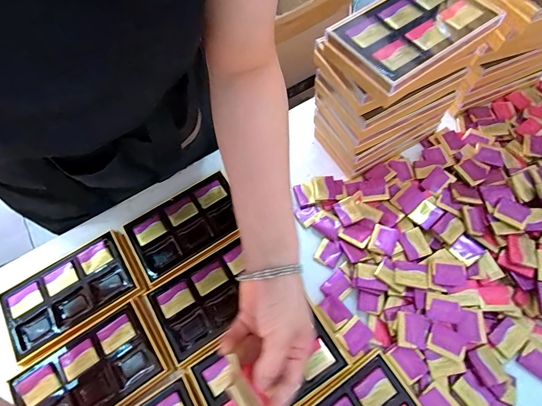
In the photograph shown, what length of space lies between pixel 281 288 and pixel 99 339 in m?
0.263

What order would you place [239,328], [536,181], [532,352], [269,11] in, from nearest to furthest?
1. [269,11]
2. [239,328]
3. [532,352]
4. [536,181]

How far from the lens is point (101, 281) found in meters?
0.432

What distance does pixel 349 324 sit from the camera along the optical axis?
1.357ft

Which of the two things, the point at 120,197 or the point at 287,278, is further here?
the point at 120,197

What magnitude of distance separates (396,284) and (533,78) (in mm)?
464

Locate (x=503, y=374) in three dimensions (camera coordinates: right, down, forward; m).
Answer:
(0.270, 0.199, 0.376)

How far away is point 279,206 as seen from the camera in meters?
0.301

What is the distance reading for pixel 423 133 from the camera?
52.8cm

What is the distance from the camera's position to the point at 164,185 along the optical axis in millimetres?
533

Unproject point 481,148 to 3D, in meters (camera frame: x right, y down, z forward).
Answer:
(0.318, -0.083, 0.491)

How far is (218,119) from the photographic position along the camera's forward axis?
340mm

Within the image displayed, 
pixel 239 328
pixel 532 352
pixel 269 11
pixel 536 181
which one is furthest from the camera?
pixel 536 181

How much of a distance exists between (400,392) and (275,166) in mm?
290

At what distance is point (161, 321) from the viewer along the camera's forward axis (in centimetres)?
40.7

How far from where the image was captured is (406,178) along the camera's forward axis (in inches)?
19.40

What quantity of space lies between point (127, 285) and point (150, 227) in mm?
82

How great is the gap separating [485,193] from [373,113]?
0.217 meters

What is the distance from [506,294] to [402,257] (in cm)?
13.2

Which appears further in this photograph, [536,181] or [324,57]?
[536,181]

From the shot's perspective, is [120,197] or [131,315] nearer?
[131,315]

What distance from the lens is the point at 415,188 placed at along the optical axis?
47.5cm

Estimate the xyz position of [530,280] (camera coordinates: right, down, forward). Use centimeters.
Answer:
(32.8, 9.8, 41.1)
